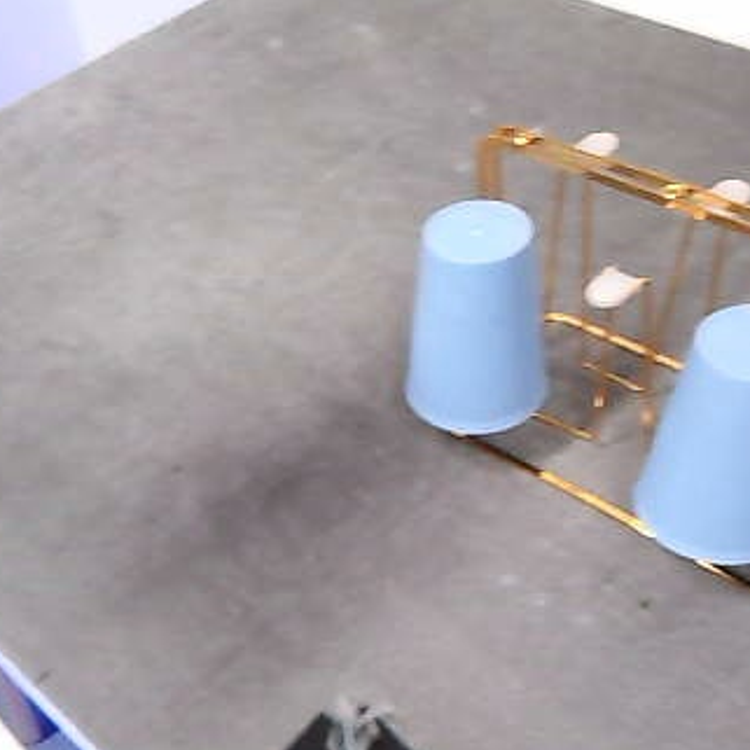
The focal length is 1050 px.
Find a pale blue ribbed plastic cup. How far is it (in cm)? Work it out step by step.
Pixel: (720, 491)
Opposite edges: (711, 562), (749, 303)
Apparent span = √((749 − 711)² + (562 − 303)²) = 262 px
True span ≈ 12.6 cm
Depth = focal length × true span / apparent span = 1050 × 12.6 / 262 = 50.5 cm
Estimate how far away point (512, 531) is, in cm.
60.0
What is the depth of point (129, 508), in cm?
64.3
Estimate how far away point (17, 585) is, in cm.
61.4
